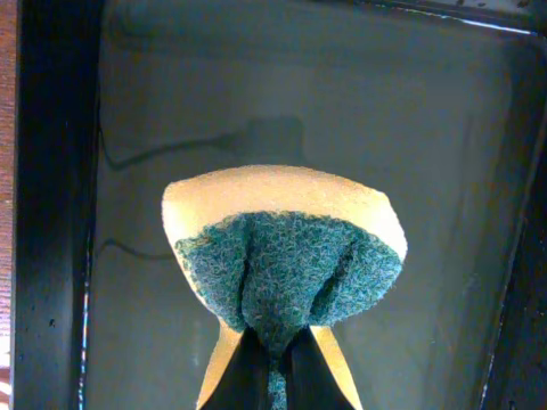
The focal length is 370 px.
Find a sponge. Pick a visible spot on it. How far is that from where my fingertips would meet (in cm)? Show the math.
Where the fingertips would meet: pixel (278, 336), depth: about 9.5 cm
Sponge: pixel (286, 235), depth: about 7.5 cm
Ahead = object depth - fingertip depth = 7.5 - 9.5 = -2.0 cm
Right of the fingertips: about 0.2 cm
Down from the fingertips: about -2.8 cm
Straight-line distance = sqrt(ahead^2 + right^2 + down^2) = sqrt((-2.0)^2 + 0.2^2 + (-2.8)^2) = 3.4 cm
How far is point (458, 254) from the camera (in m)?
0.16
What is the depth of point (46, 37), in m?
0.11
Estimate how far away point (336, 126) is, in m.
0.15
